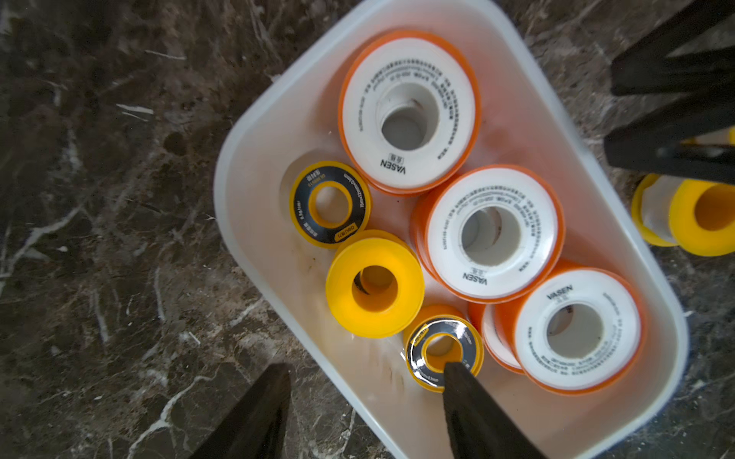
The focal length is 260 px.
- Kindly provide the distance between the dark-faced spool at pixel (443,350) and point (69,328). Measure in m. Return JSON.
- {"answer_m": 0.300}
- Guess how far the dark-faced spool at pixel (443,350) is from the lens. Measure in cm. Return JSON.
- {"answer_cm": 19.1}
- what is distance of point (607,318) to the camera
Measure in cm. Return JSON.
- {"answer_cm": 14.4}
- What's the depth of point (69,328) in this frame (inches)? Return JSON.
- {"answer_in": 8.2}
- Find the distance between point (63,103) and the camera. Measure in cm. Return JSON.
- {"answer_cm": 18.5}
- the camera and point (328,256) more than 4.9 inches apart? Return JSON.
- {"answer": true}
